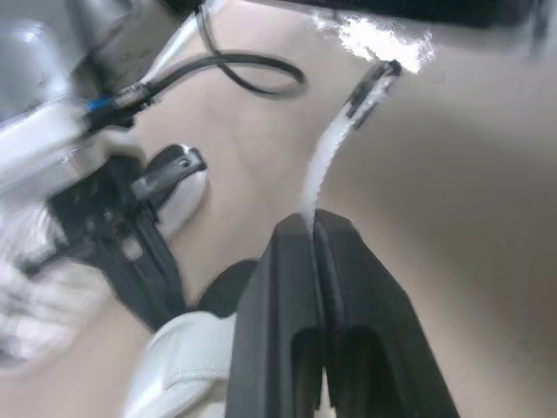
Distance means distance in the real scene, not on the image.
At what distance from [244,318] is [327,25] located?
31.8 cm

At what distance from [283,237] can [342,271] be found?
0.052 ft

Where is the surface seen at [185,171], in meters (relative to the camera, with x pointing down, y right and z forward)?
(-0.020, -0.053, 0.189)

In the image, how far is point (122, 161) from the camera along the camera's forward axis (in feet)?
0.574

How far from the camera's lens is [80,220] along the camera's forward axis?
16.8cm

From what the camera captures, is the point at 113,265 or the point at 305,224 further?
the point at 113,265

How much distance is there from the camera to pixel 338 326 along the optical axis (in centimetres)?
6.1

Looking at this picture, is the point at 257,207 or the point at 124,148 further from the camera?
the point at 257,207

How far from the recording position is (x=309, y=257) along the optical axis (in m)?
0.070

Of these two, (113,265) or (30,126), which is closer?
(30,126)

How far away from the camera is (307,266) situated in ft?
0.221

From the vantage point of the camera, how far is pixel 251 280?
0.067 m

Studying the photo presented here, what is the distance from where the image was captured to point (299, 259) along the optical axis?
6.8 centimetres

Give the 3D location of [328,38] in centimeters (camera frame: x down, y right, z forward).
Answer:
(-15.0, 4.2, 30.3)

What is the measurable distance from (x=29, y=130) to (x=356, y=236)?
0.394ft

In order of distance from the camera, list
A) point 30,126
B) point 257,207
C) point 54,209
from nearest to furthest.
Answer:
1. point 30,126
2. point 54,209
3. point 257,207

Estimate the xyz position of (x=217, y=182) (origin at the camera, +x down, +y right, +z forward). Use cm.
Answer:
(-2.2, -5.8, 31.0)

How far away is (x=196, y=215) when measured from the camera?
0.305m

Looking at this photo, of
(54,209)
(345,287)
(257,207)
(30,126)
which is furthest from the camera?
(257,207)

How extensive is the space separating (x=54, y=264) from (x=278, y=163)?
6.36 inches

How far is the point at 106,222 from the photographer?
0.562 feet

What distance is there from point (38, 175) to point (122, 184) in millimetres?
44
